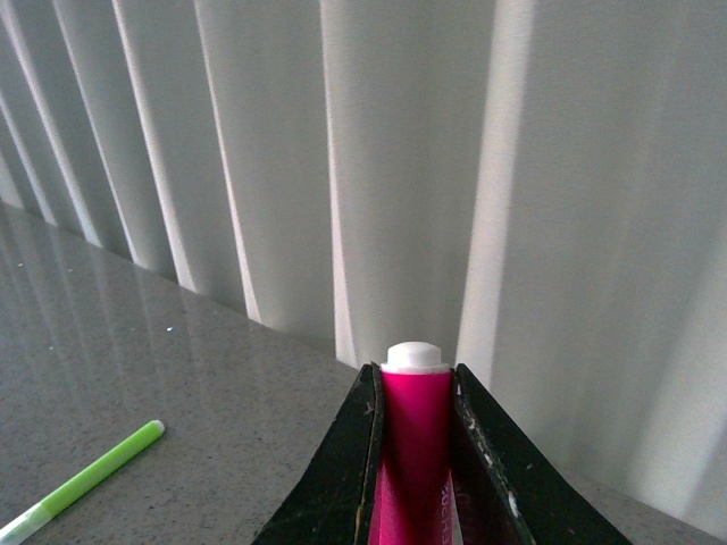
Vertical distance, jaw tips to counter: 240 millimeters
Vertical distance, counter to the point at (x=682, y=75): 287 millimeters
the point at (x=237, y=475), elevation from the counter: 0 millimeters
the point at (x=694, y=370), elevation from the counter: 113 millimeters
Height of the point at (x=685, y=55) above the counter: 298 millimeters
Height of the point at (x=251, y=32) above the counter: 321 millimeters
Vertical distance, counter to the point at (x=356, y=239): 154 millimeters
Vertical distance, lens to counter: 307 millimeters
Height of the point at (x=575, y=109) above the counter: 270 millimeters
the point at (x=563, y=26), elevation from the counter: 314 millimeters
